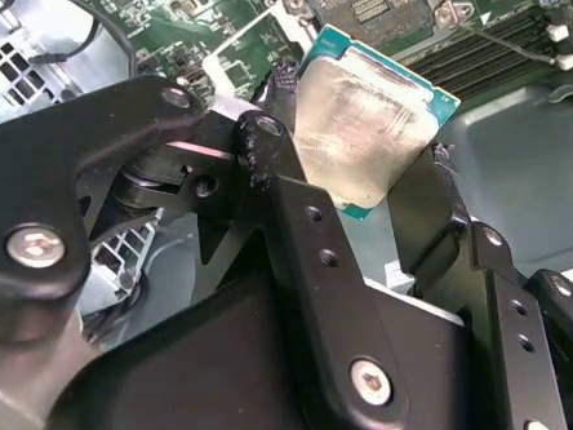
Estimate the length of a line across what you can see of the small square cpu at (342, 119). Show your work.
Actual size ≈ 4.0 cm
Opposite edges: (296, 92), (412, 160)
Size in pixels = √((412 − 296)² + (160 − 92)²) = 134 px
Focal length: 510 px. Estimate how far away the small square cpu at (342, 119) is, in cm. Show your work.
Depth = focal length × actual size / size in pixels = 510 × 4.0 / 134 = 15.2 cm
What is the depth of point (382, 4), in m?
0.287
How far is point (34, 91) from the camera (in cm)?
31.7
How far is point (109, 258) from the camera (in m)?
0.319
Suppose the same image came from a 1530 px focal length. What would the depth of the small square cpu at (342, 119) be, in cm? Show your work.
Depth = focal length × actual size / size in pixels = 1530 × 4.0 / 134 = 45.7 cm
